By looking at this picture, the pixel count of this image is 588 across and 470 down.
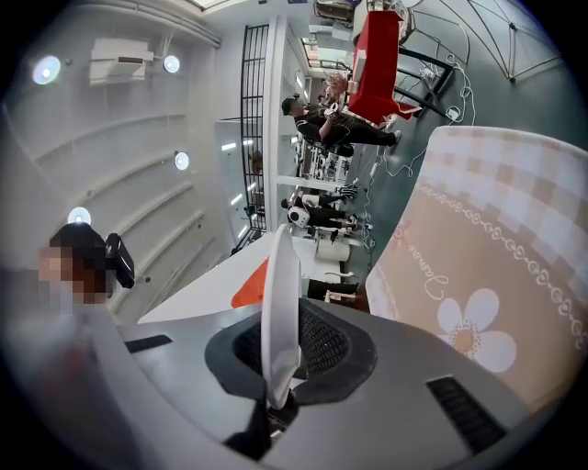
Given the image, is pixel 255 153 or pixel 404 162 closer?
pixel 404 162

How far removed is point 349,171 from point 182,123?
225.83 inches

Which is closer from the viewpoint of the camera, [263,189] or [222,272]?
[222,272]

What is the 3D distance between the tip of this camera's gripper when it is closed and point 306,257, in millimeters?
2873

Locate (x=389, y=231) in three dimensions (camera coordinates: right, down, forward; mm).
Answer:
(1072, 6, 1408)

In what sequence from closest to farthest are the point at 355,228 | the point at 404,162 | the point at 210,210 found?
1. the point at 404,162
2. the point at 355,228
3. the point at 210,210

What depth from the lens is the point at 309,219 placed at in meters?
2.525

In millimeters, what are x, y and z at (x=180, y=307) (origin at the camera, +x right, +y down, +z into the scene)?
(-1993, 1327, 1858)

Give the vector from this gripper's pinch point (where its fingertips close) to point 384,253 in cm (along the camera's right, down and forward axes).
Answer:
(32.6, 2.7, 33.6)

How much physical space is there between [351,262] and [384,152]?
1915mm

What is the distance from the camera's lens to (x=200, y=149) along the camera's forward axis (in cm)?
402.3

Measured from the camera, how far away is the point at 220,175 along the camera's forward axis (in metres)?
4.735

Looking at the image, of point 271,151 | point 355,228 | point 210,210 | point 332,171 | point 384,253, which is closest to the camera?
point 384,253

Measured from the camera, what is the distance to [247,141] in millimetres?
3748

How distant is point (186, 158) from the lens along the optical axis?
9.847 feet

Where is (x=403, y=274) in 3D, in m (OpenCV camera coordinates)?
(0.303, 0.122, 0.321)

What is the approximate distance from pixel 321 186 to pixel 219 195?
13.140ft

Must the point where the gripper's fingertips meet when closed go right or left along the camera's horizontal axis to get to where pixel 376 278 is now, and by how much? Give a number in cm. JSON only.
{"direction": "right", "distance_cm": 31.4}

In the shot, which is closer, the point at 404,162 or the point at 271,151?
the point at 404,162

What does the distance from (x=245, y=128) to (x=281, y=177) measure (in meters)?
2.008

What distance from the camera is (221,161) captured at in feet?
15.979

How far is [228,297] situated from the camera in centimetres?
212.9

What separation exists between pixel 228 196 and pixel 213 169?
56.02 inches

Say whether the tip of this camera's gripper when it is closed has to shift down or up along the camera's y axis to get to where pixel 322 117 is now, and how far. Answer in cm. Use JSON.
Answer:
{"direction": "up", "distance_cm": 132.9}

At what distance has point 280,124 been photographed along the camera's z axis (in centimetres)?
336.3

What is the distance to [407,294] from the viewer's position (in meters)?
0.287

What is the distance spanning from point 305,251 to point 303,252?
2.71 inches
